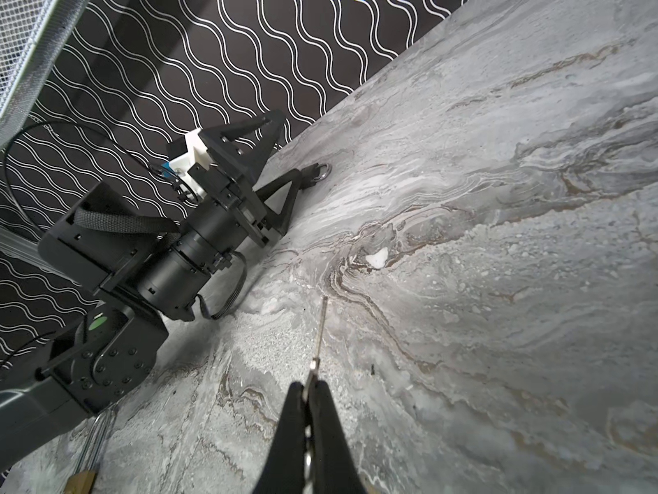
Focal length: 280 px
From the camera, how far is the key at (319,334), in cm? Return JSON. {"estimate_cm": 24.2}
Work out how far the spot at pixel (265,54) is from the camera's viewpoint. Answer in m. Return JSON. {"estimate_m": 0.431}
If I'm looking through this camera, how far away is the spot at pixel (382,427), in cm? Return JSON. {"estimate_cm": 17.8}
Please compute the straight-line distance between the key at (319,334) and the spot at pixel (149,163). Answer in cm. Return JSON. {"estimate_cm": 54.0}
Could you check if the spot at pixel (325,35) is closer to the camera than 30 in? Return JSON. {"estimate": true}
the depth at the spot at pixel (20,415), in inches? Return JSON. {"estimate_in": 7.4}
